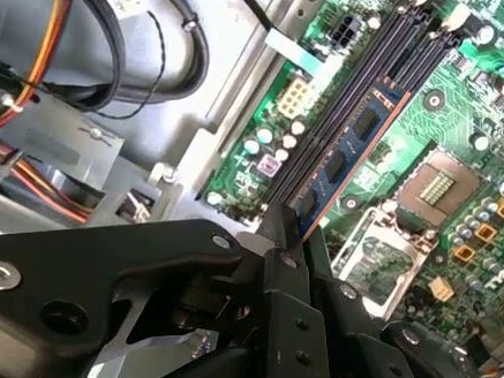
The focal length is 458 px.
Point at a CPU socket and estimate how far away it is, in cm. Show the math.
Pixel: (431, 192)
Edges: (417, 214), (459, 162)
Apparent size = sqrt((459 - 417)**2 + (214 - 162)**2) = 67 px
Real size ~ 3.9 cm
Depth = focal length * real size / apparent size = 458 * 3.9 / 67 = 26.7 cm
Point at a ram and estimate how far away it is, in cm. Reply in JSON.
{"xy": [349, 156], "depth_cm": 14.6}
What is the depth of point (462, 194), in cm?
27.9
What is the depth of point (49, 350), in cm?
6.3
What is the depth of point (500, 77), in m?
0.244
